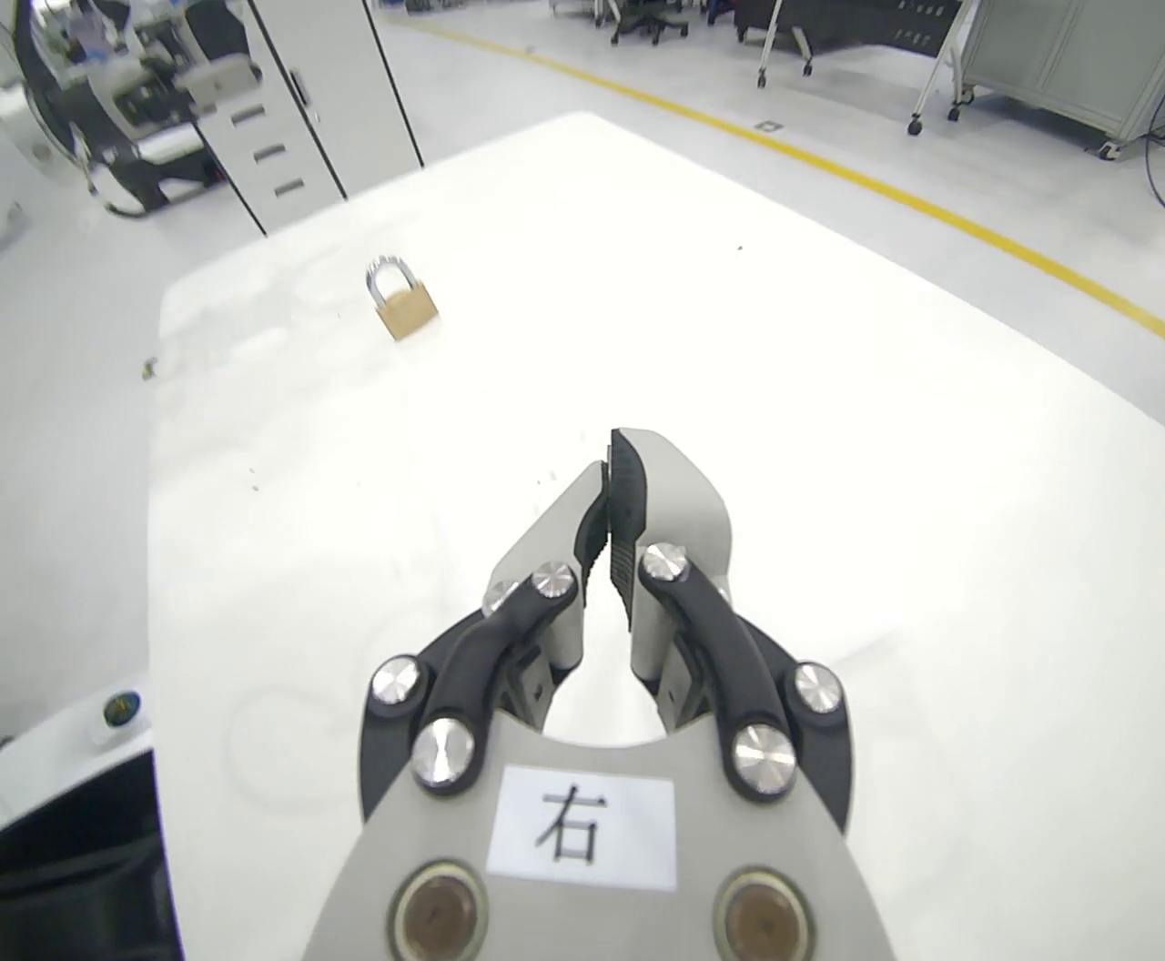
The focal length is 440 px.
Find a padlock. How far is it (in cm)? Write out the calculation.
Pixel: (406, 311)
Edges: (376, 306), (417, 281)
Span in the image = √((417 − 376)² + (306 − 281)²) = 48 px
Physical span ≈ 4.0 cm
Depth = focal length × physical span ÷ span in the image = 440 × 4.0 ÷ 48 = 36.7 cm
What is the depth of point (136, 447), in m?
1.492
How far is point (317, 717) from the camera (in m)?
0.217
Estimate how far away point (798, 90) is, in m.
2.379
